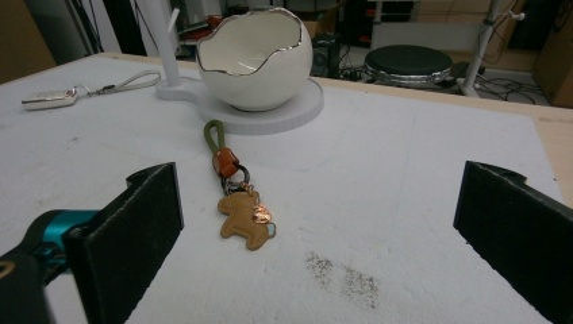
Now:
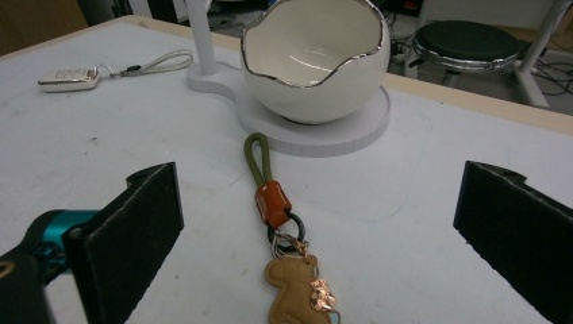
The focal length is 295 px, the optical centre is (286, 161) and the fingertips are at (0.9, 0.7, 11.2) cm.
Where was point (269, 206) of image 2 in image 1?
[222, 163]
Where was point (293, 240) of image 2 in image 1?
[241, 183]
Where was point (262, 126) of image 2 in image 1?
[218, 115]
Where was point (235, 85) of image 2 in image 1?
[197, 90]
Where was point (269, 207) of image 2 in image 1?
[222, 163]
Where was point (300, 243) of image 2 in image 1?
[246, 184]
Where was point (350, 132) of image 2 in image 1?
[289, 113]
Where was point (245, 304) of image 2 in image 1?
[203, 228]
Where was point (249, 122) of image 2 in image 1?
[208, 114]
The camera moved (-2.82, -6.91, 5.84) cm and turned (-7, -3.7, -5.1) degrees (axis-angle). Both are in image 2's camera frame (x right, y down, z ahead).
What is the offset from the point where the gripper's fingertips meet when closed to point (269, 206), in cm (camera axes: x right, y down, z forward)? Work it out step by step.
Match in image 1: (222, 163)
Lens distortion: small
Corrected for the turn = (222, 163) rotated by (7, 3.7, 5.1) degrees = (243, 122)
Shift in y = 122 - 206 = -84 px
Pixels from centre = 122 - 161 = -39 px
Depth = (focal length * move down - pixels from centre * move ahead) / shift = (295 * (-6.91) - (-39) * 5.84) / (-84) = (-2038.45 - (-227.76)) / (-84) = -1810.69 / (-84) = 21.6 cm
Right of the camera = (x - centre x) * depth / focal length = (269 - 286) * 21.6 / 295 = -1.2 cm
Down from the camera = (y - centre y) * depth / focal length = (206 - 161) * 21.6 / 295 = 3.3 cm
Offset = (right, down, depth) - fingertips = (-1.2, 3.3, 21.6) - (0.9, 0.7, 11.2) = (-2.1, 2.6, 10.4) cm
Between the fingers? no
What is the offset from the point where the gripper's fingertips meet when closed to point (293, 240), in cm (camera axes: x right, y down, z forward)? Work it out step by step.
Match in image 1: (241, 183)
Lens distortion: small
Corrected for the turn = (241, 183) rotated by (7, 3.7, 5.1) degrees = (260, 144)
Shift in y = 144 - 240 = -96 px
Pixels from centre = 144 - 161 = -17 px
Depth = (focal length * move down - pixels from centre * move ahead) / shift = (295 * (-6.91) - (-17) * 5.84) / (-96) = (-2038.45 - (-99.28)) / (-96) = -1939.17 / (-96) = 20.2 cm
Right of the camera = (x - centre x) * depth / focal length = (293 - 286) * 20.2 / 295 = 0.5 cm
Down from the camera = (y - centre y) * depth / focal length = (240 - 161) * 20.2 / 295 = 5.4 cm
Offset = (right, down, depth) - fingertips = (0.5, 5.4, 20.2) - (0.9, 0.7, 11.2) = (-0.4, 4.7, 9.0) cm
Between the fingers? no
